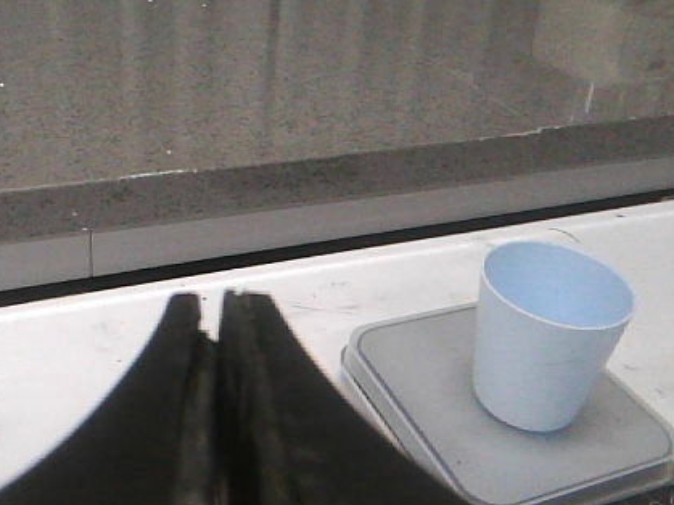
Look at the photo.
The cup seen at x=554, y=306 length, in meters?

0.102 m.

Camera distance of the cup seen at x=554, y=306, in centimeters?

Around 43.6 cm.

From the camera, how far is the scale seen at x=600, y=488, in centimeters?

The depth is 41.0 cm.

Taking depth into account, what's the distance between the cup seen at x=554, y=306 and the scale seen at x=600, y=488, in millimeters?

Looks like 94 mm.

